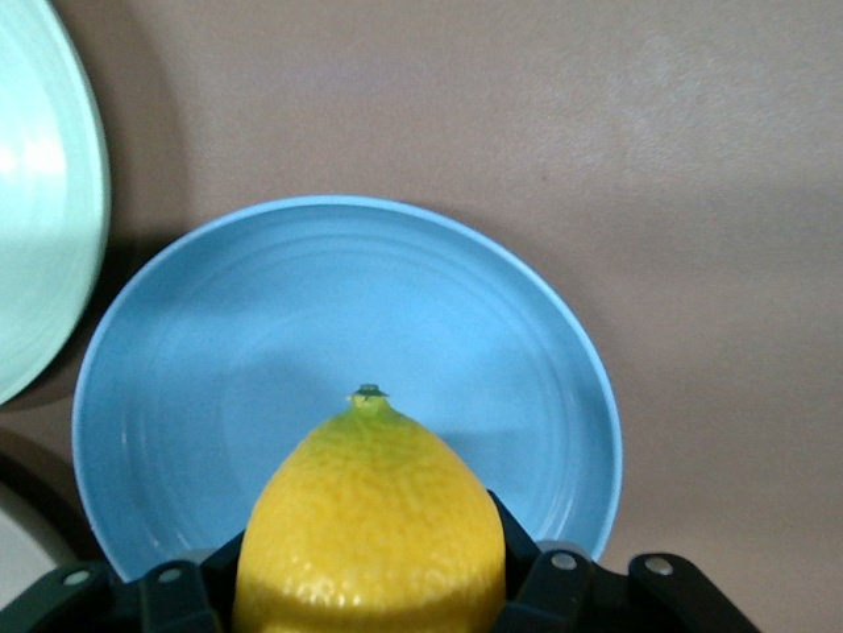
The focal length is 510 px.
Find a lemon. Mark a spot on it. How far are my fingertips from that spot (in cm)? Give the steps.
Where the fingertips would meet: pixel (391, 504), depth ≈ 16.4 cm
Lemon: pixel (369, 528), depth ≈ 9.3 cm
Forward = object depth - fingertip depth = 9.3 - 16.4 = -7.1 cm
Right of the fingertips ≈ 0.1 cm
Down from the fingertips ≈ -2.1 cm
Total distance = √(forward² + right² + down²) = √((-7.1)² + 0.1² + (-2.1)²) = 7.4 cm
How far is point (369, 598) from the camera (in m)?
0.087
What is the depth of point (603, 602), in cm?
10.1
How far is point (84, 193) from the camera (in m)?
0.167
